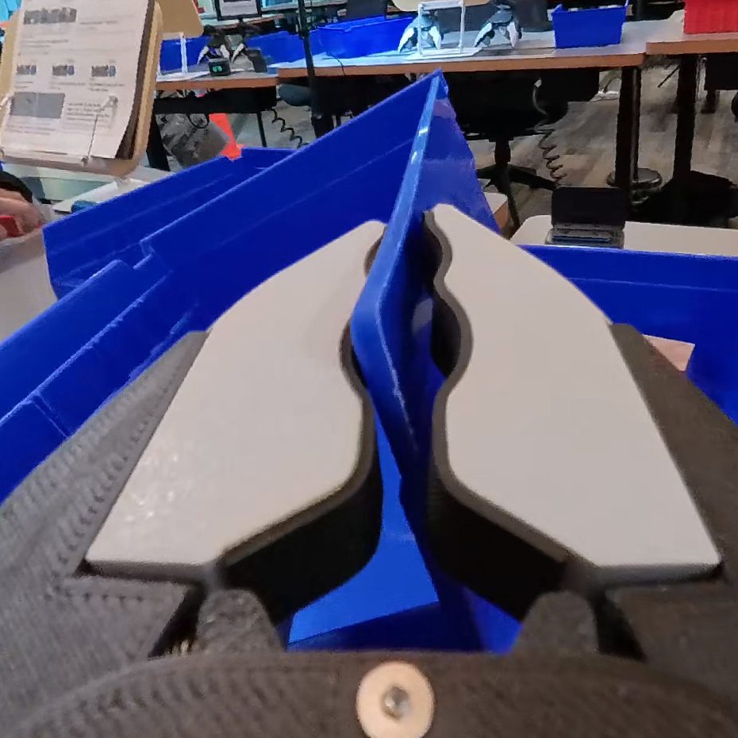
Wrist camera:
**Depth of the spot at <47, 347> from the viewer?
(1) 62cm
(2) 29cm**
(2) 29cm

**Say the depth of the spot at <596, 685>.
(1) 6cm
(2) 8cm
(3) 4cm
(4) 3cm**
(1) 6cm

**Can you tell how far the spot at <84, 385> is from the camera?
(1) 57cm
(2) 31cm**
(2) 31cm

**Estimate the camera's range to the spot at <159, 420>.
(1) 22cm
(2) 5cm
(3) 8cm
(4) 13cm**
(3) 8cm

